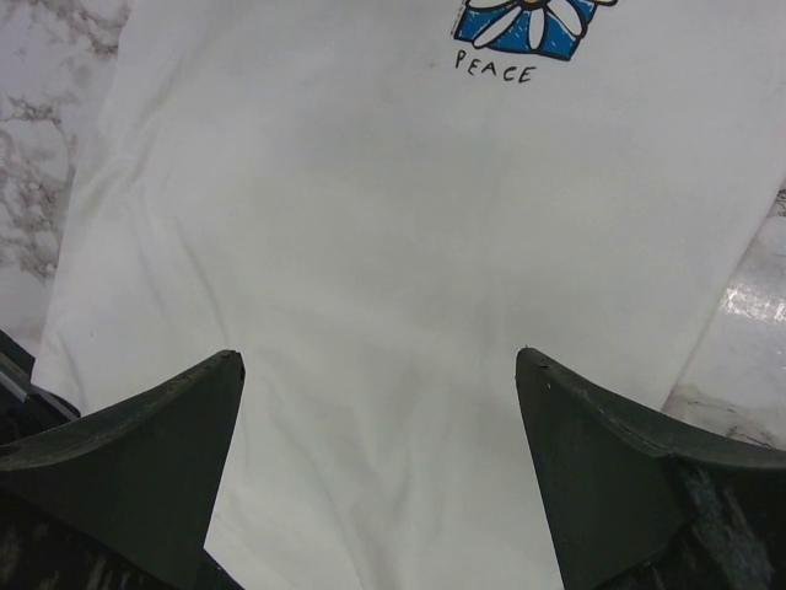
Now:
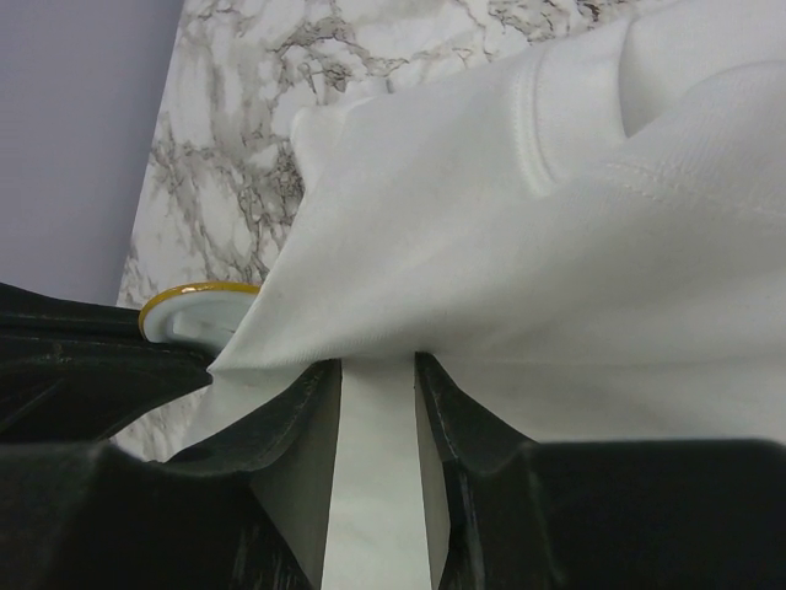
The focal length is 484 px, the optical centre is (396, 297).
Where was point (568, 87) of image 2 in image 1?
out of view
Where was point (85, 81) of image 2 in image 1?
out of view
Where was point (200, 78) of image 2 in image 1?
out of view
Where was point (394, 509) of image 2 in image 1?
[313, 99]
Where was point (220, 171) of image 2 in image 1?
out of view
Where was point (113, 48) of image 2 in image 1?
out of view
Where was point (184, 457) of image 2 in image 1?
on the gripper
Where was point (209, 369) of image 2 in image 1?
moved
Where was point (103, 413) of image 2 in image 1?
moved
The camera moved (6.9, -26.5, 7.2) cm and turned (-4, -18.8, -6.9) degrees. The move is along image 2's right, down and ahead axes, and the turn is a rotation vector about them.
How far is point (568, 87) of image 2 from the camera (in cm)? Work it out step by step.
Same point in image 1: out of view, so can't triangulate
Estimated depth ~ 13.7 cm
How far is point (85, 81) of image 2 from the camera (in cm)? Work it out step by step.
Same point in image 1: out of view, so can't triangulate
Estimated depth ~ 49.2 cm
